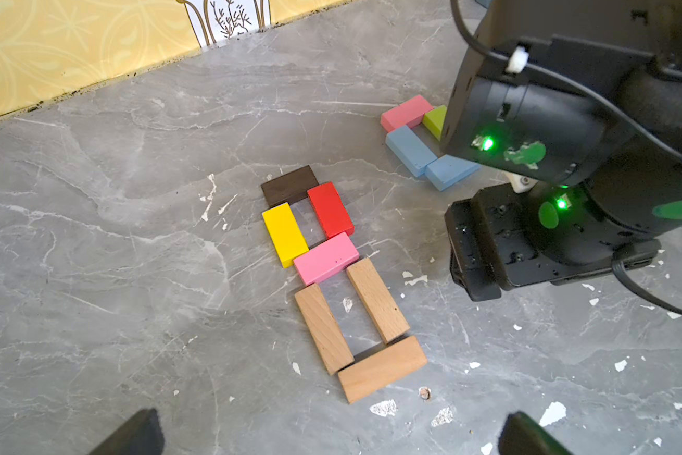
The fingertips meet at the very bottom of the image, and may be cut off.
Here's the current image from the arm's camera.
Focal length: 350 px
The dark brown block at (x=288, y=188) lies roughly 30.6 cm from the fingertips.
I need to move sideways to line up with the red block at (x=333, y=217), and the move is 1.0 cm to the right.
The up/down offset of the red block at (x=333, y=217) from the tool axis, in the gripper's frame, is 6.4 cm down.
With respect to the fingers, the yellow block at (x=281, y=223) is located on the left.
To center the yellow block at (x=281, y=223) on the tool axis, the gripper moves 4.4 cm to the left and 6.9 cm down.
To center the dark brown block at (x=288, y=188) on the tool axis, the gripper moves 3.9 cm to the left and 4.6 cm down.
